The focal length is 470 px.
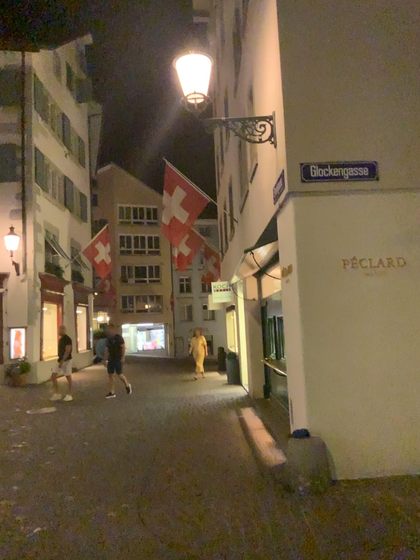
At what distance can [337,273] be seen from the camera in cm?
492

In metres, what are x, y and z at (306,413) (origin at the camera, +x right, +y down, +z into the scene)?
(1.03, 1.48, 4.97)

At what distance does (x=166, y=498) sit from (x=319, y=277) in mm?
2647

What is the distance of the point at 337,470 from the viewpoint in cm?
493

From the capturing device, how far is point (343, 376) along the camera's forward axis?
481 centimetres

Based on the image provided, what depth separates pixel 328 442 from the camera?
4918 mm

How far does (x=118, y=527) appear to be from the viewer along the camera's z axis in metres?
3.89

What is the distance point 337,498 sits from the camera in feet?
13.6

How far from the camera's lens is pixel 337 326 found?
485 centimetres

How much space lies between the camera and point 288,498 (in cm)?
418

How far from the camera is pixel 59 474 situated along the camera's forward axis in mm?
4828

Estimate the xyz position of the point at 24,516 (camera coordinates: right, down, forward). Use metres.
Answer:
(-1.59, 2.09, 4.02)

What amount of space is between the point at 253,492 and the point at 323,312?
6.18 ft

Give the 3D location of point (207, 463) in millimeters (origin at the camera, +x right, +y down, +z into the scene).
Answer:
(-14, 2022, 4973)
